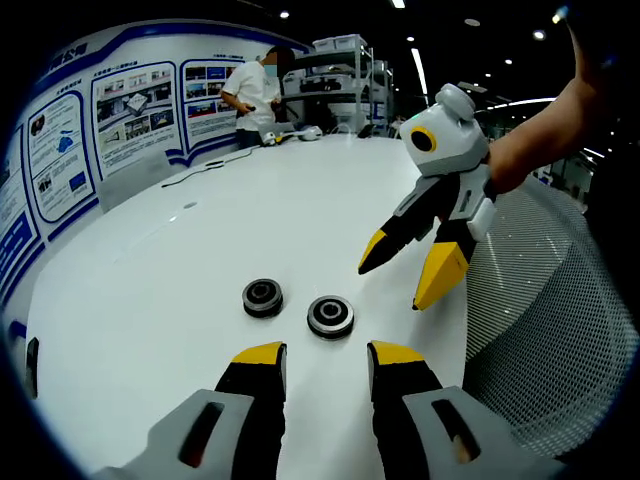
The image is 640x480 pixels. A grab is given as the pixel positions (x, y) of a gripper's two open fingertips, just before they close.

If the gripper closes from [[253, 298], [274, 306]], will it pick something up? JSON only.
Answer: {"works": false, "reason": "too_narrow"}

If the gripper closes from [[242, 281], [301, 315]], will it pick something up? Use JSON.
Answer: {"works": true}

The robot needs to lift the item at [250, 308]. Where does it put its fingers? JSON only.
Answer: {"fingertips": [[235, 311], [291, 292]]}

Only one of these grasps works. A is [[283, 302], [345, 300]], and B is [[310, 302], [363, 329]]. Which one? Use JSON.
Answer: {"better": "B", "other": "slips"}

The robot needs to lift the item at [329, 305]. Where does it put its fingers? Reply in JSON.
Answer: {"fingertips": [[296, 320], [363, 319]]}

